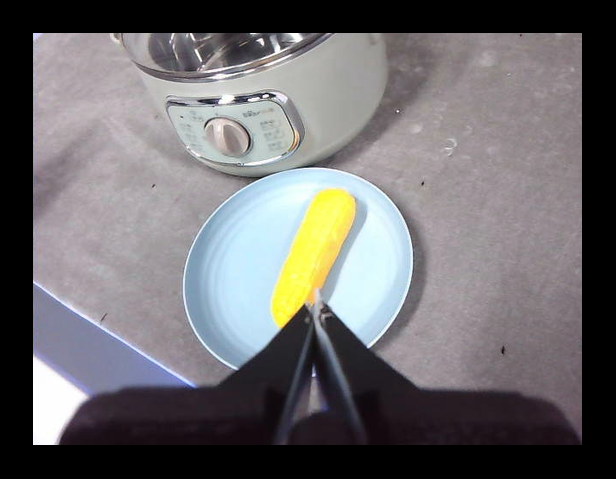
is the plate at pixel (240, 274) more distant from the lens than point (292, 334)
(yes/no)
yes
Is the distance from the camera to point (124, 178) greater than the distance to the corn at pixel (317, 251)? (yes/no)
yes
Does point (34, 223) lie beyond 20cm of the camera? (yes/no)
yes
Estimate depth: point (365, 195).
35.9cm
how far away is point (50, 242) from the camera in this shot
44.2cm
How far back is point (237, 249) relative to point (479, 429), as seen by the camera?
32.0cm
